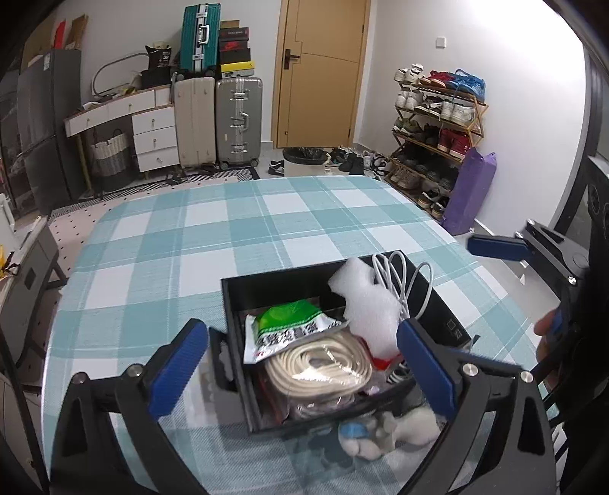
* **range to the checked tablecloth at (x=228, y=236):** 0.34 metres
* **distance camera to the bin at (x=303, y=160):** 1.12 metres
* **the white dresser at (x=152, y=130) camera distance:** 1.27 metres
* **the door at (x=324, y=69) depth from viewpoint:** 1.76 metres
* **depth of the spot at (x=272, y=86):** 1.75 metres
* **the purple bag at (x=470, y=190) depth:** 1.05 metres
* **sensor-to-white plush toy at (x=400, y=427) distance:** 0.13 metres
